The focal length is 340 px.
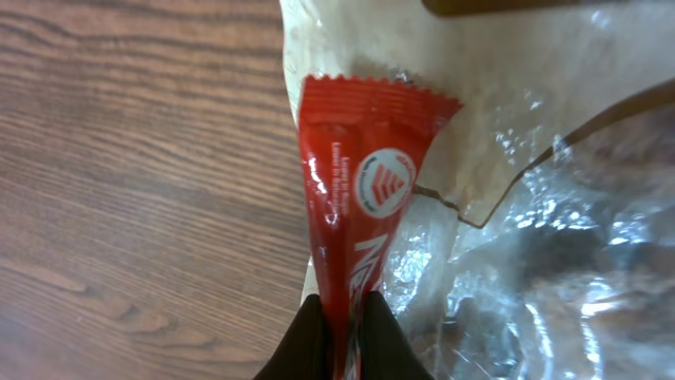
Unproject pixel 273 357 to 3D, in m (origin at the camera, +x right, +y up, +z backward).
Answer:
(-0.012, -0.030, -0.062)

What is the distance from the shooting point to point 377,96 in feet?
0.260

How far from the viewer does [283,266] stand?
0.480 ft

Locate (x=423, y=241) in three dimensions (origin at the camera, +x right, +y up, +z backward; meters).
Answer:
(0.028, -0.017, -0.115)

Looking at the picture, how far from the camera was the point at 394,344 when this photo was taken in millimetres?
66

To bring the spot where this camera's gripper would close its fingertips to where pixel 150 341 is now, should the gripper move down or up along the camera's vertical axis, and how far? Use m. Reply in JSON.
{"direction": "down", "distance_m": 0.062}

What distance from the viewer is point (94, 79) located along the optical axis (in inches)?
5.66

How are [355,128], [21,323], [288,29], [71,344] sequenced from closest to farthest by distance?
1. [355,128]
2. [288,29]
3. [71,344]
4. [21,323]

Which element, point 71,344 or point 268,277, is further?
point 71,344

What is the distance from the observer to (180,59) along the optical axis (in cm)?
12.3

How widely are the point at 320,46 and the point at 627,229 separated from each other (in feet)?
0.332

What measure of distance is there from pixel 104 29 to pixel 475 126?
140 mm

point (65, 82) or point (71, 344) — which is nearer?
point (65, 82)

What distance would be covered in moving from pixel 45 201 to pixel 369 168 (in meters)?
0.212

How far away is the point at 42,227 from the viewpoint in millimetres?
210

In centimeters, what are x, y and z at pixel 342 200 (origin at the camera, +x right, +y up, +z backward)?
(0.1, -0.2, -7.8)

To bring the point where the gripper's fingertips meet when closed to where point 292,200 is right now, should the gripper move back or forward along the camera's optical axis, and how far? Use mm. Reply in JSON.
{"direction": "forward", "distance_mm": 35}

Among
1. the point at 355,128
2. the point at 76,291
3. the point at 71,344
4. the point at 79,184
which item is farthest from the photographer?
the point at 71,344

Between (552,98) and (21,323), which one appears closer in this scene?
(552,98)

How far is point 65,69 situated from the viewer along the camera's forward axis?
0.483 feet

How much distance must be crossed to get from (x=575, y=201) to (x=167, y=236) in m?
0.168

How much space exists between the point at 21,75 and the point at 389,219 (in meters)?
0.189

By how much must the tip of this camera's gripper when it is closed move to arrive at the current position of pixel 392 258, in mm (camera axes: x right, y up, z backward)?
(19, 11, -23)

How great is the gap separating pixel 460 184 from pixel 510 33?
43mm

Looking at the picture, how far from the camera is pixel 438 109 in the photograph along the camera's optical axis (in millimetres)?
92

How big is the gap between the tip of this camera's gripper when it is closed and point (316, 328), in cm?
2.3

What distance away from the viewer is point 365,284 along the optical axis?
8.3 cm
